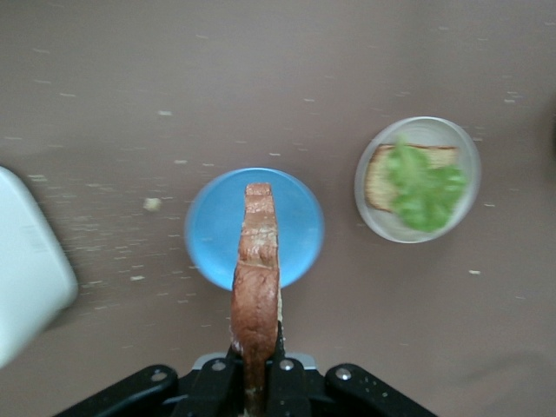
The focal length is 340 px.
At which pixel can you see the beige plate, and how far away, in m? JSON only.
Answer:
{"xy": [466, 148], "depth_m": 0.510}

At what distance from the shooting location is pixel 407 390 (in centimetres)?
65.1

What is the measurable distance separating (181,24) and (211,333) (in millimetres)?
463

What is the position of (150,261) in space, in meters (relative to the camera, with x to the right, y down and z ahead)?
(-0.199, 0.076, 0.513)

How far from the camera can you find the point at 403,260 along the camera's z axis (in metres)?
0.57

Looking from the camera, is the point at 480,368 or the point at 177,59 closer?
the point at 177,59

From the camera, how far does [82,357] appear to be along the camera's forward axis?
0.54 metres

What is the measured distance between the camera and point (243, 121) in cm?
47.6

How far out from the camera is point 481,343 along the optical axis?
2.115 feet

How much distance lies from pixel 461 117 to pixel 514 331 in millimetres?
436

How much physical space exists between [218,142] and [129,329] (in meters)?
0.33

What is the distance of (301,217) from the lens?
1.686ft

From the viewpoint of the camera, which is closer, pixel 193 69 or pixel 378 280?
pixel 193 69

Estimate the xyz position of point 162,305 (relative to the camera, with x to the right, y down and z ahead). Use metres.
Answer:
(-0.190, 0.149, 0.535)

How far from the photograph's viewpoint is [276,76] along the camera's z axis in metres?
0.47

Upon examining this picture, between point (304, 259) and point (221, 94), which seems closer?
point (221, 94)

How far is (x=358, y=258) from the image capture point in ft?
1.84

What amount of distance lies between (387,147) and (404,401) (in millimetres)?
443
